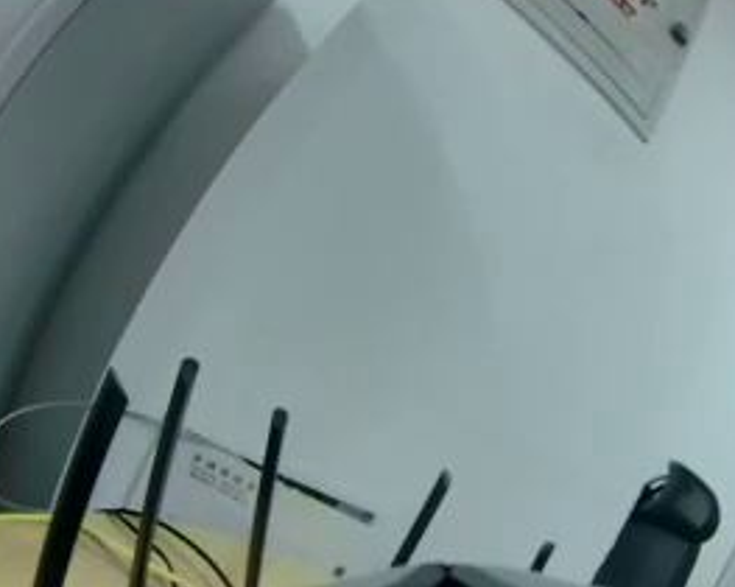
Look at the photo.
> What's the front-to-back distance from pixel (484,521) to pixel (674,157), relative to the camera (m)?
0.082
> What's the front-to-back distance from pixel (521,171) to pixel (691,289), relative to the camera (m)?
0.085
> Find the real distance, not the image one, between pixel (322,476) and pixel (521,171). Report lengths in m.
0.479
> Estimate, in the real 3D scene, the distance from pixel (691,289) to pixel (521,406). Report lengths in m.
0.416
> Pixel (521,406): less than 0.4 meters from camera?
no
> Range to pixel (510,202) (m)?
0.542
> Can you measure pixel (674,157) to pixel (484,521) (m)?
0.694
